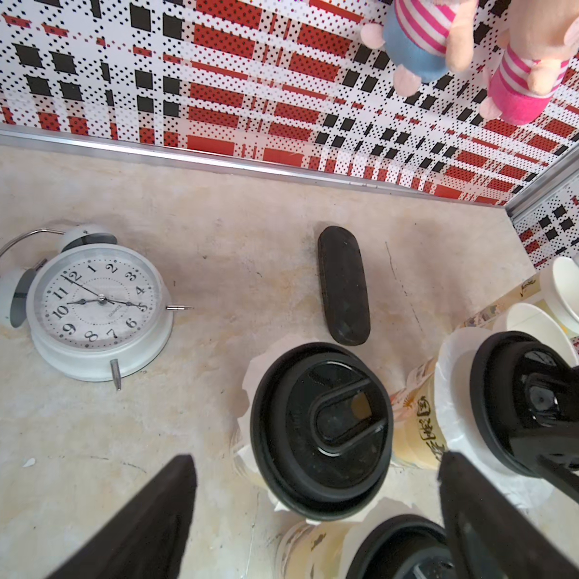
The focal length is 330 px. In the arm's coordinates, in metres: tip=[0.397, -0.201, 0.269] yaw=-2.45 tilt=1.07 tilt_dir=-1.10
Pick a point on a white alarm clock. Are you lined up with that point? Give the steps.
White alarm clock: pixel (91, 298)
Going straight down, the gripper lands at: (211, 492)
Offset right in the picture ≈ -0.132 m
Offset up in the picture ≈ 0.137 m
Picture right, in the arm's axes = (cos(yaw), sin(yaw)) = (cos(-2.45), sin(-2.45)) = (-0.770, -0.638)
Picture up, in the arm's axes = (-sin(yaw), cos(yaw)) = (0.638, -0.770)
Move = offset right × picture right + offset up × picture up = -0.132 × (-0.770, -0.638) + 0.137 × (0.638, -0.770) = (0.189, -0.021) m
Goal = tip + move = (0.397, -0.201) + (0.189, -0.021) = (0.586, -0.222) m
Length of the move = √(0.189² + (-0.021)²) = 0.190 m
Lined up (within 0.02 m)? 0.190 ≥ 0.02, so no
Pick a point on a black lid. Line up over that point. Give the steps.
Black lid: pixel (323, 406)
Going straight down, the gripper lands at: (211, 492)
Offset right in the picture ≈ 0.032 m
Offset up in the picture ≈ 0.034 m
Picture right, in the arm's axes = (cos(yaw), sin(yaw)) = (cos(-2.45), sin(-2.45)) = (-0.770, -0.638)
Picture up, in the arm's axes = (-sin(yaw), cos(yaw)) = (0.638, -0.770)
Move = offset right × picture right + offset up × picture up = 0.032 × (-0.770, -0.638) + 0.034 × (0.638, -0.770) = (-0.003, -0.047) m
Goal = tip + move = (0.397, -0.201) + (-0.003, -0.047) = (0.394, -0.248) m
Length of the move = √((-0.003)² + (-0.047)²) = 0.047 m
Already lined up (within 0.02 m)? 0.047 ≥ 0.02, so no
